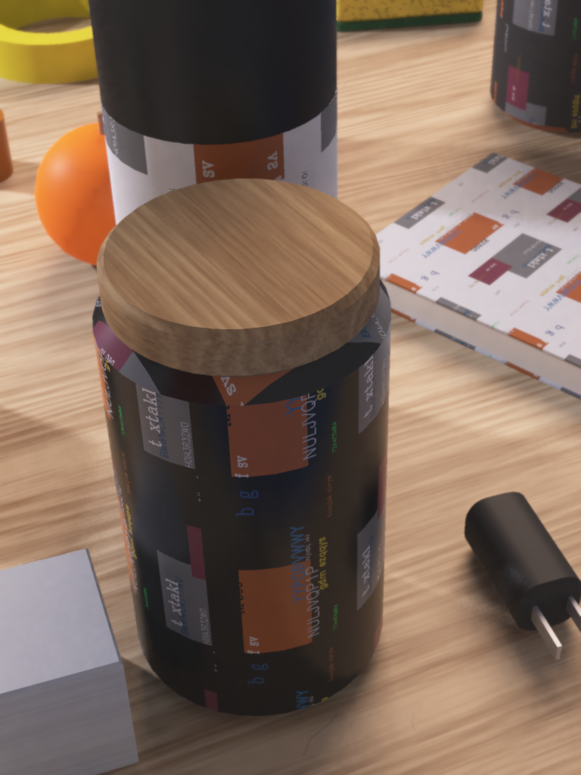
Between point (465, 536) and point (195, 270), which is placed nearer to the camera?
point (195, 270)

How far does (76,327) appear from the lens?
1.918ft

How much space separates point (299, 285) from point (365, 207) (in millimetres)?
321

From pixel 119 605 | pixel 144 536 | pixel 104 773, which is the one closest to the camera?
pixel 144 536

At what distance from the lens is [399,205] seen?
0.655 meters

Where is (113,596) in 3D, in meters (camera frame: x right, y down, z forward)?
(-0.061, 0.072, 0.464)

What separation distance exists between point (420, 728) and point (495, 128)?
15.23 inches

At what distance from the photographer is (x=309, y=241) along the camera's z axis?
14.04 inches

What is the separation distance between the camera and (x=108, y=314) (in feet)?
1.143

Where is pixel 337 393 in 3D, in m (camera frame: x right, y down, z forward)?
(0.012, 0.002, 0.345)

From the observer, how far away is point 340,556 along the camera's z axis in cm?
38.5

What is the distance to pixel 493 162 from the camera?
652 mm

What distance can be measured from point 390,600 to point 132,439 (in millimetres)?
138

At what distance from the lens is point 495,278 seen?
1.892 ft

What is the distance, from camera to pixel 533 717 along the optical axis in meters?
0.421

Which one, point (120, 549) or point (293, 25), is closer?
point (293, 25)

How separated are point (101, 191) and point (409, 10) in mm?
306
